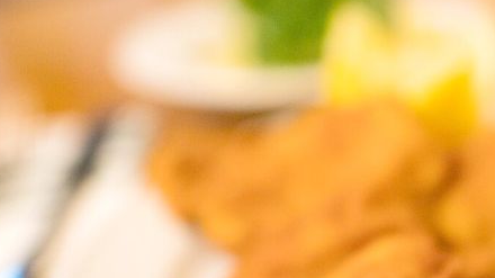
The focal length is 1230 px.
**For this photo, is the white ceramic plate near [205, 62] or the silver cutlery near [21, 277] closer to the camera?**
the silver cutlery

